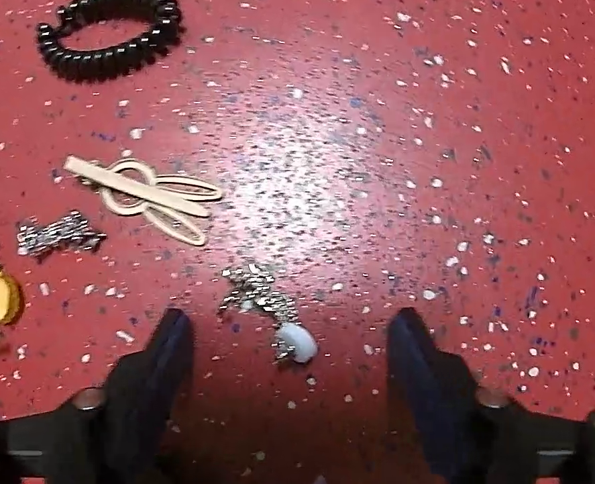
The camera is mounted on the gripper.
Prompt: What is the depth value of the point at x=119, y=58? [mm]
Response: The estimated depth of the point at x=119, y=58 from the camera is 131 mm.

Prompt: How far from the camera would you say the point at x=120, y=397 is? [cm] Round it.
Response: The point at x=120, y=397 is at a depth of 8 cm.

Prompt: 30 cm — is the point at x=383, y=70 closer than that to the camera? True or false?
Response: true

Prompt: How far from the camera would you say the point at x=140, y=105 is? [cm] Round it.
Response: The camera is separated from the point at x=140, y=105 by 14 cm.

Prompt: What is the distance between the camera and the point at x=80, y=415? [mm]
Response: Measured from the camera, the point at x=80, y=415 is 70 mm away.

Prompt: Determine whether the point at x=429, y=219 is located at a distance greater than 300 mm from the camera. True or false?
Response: false

